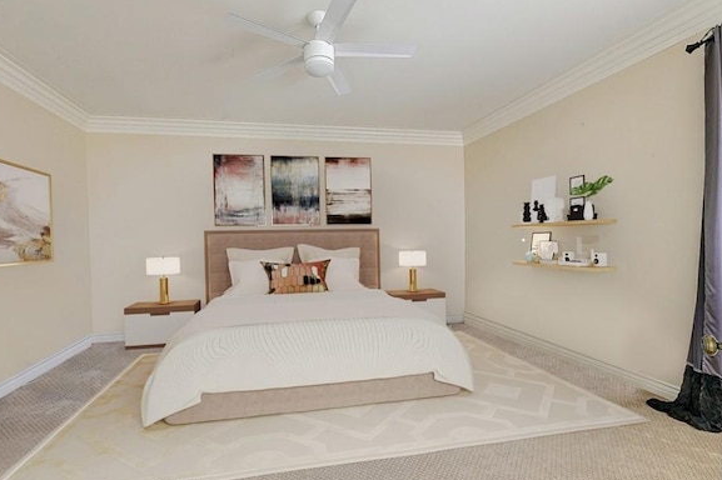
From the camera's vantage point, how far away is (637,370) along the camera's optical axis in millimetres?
2931

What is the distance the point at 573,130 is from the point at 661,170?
916 mm

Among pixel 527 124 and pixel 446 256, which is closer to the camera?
pixel 527 124

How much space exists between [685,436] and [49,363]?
4804 mm

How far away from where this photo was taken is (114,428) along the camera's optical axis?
2.45m

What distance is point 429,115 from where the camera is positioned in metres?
4.60

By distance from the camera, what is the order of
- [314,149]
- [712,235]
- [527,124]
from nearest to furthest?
[712,235] → [527,124] → [314,149]

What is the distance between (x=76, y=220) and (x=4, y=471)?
2893mm

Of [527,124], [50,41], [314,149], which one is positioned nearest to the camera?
[50,41]

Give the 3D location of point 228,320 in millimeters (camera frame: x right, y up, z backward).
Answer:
(-918, -558, -2763)

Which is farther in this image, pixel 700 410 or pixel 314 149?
pixel 314 149

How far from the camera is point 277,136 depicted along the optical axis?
4.90 m

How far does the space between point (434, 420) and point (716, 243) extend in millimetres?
1949

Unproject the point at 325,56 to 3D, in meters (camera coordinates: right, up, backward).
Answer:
(-0.22, 1.13, -2.42)

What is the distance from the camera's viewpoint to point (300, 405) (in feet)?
8.63

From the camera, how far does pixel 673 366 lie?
267cm

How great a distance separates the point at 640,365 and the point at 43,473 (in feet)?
12.3

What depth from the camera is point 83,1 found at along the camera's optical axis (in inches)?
91.2

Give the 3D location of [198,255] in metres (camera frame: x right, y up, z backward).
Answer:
(-1.94, -0.18, -4.74)

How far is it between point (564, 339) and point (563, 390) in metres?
0.89

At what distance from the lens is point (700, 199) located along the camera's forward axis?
8.18ft

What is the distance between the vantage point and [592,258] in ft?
10.4
